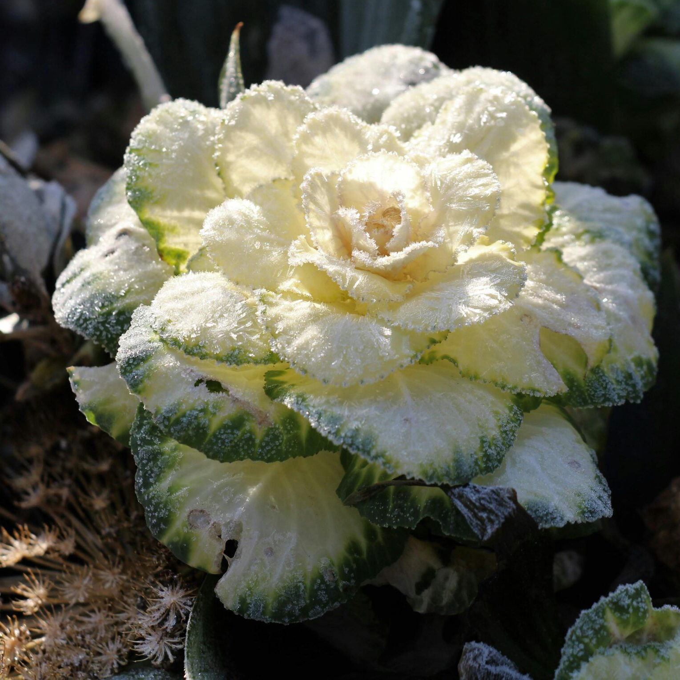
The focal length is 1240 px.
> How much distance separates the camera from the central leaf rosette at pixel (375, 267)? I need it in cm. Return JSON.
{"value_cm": 35.8}
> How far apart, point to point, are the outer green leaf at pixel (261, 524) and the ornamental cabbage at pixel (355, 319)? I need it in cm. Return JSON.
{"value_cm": 6.8}
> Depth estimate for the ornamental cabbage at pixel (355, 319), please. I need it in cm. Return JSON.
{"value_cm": 35.5}
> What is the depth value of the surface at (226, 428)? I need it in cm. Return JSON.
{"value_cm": 35.3}
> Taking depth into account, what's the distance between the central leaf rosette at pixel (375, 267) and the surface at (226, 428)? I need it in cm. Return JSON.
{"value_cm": 6.3}
